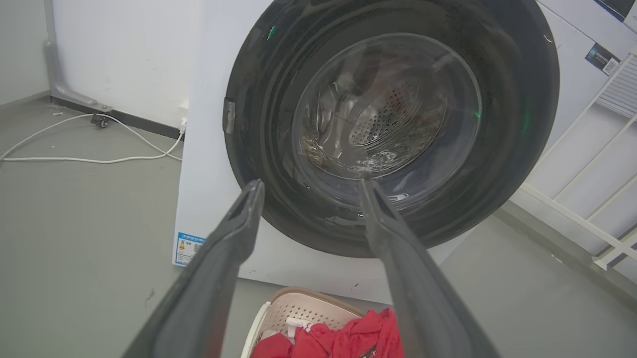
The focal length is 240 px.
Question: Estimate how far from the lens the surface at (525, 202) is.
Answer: 1430 millimeters

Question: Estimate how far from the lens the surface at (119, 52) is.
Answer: 864 millimeters

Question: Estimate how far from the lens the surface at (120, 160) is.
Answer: 840 millimeters

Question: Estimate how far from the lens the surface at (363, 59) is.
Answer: 379 millimeters

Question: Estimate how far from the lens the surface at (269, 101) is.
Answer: 361 millimeters

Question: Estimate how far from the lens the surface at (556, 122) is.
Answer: 431 millimeters

